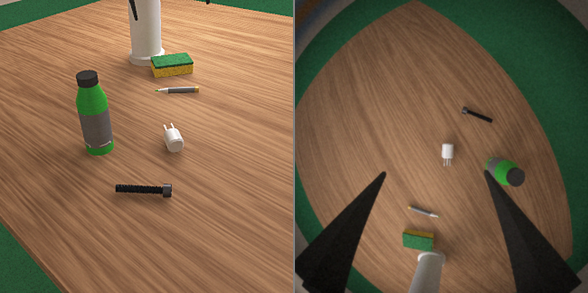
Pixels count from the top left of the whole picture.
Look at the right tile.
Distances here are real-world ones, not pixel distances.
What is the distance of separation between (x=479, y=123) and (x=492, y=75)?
0.468 feet

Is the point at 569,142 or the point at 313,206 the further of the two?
the point at 569,142

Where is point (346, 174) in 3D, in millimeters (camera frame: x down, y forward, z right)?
(92, 355, -315)

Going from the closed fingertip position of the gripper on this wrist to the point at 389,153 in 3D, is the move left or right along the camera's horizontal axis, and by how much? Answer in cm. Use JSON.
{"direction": "left", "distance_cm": 13.3}

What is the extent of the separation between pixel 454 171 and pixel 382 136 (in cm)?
21.1

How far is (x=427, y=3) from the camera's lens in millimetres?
1134

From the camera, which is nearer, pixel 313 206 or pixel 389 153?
pixel 389 153

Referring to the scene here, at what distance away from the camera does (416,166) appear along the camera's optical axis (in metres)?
0.330

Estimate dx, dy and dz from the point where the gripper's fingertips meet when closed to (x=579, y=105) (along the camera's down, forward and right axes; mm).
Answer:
(-538, 833, 1747)

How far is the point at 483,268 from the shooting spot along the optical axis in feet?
1.019

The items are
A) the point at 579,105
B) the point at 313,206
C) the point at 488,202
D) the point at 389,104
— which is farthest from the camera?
the point at 579,105

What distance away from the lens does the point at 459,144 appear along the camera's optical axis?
0.319 meters

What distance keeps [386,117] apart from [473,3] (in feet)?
7.261

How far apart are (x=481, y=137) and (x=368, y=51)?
1.630 ft

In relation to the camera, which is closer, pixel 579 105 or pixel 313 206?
pixel 313 206

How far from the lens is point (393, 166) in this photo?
13.23 inches

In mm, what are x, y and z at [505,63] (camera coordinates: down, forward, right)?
(-842, 1056, 646)

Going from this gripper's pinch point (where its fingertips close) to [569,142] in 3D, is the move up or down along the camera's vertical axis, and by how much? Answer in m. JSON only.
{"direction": "up", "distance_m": 0.071}

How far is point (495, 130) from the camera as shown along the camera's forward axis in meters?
0.309

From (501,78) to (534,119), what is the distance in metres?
0.143

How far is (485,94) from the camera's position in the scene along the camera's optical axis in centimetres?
31.1

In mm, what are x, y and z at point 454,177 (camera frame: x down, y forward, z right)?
(76, 320, 31)

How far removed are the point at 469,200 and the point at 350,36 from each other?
8.812 ft

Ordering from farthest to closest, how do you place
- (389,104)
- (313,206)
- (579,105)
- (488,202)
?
(579,105)
(313,206)
(389,104)
(488,202)

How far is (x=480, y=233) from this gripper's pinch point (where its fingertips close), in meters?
0.321

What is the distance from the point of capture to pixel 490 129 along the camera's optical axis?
31.1cm

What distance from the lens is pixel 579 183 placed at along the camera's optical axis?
0.956 m
